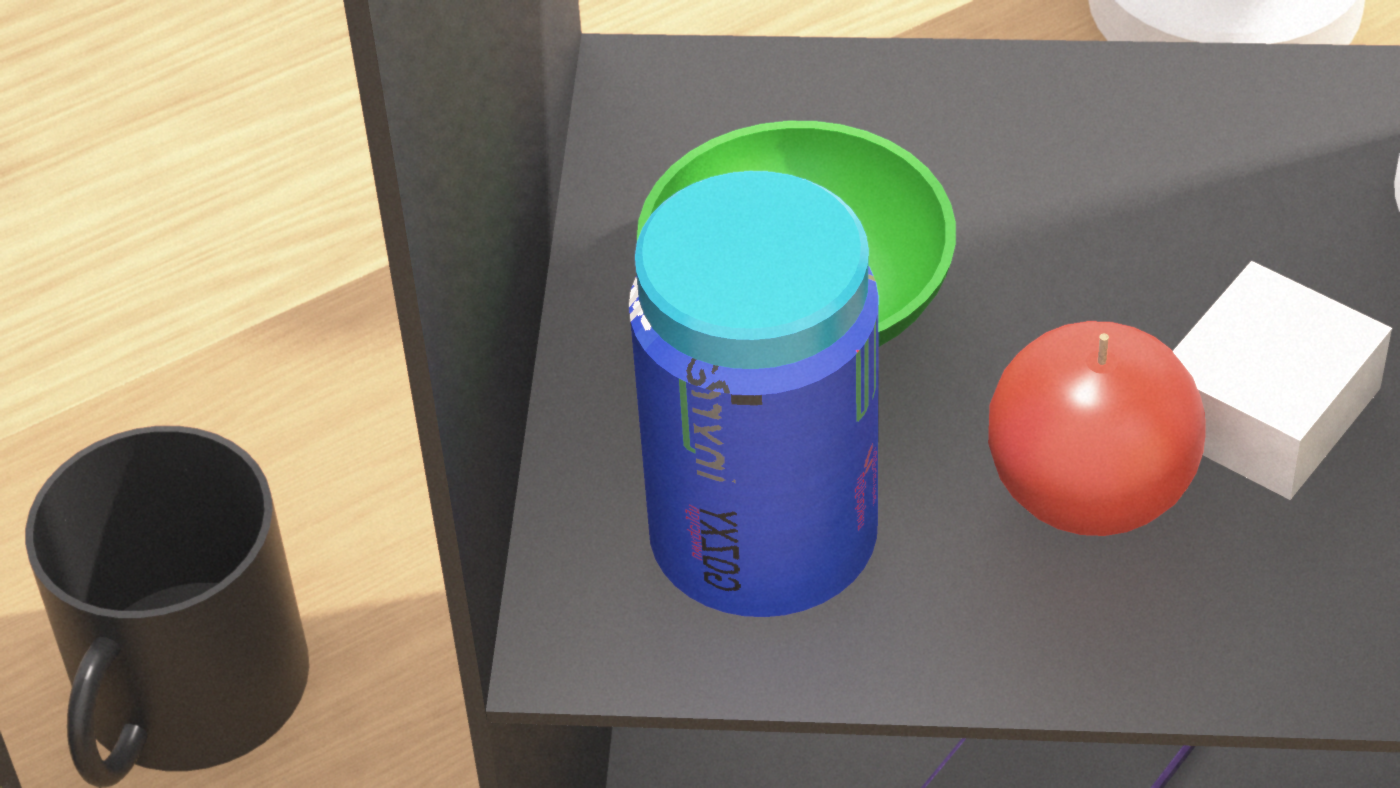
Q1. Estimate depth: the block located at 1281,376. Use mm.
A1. 856

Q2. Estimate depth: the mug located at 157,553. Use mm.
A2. 1195

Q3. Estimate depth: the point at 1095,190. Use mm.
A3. 945

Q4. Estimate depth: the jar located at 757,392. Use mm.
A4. 763

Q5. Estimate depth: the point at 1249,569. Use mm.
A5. 844

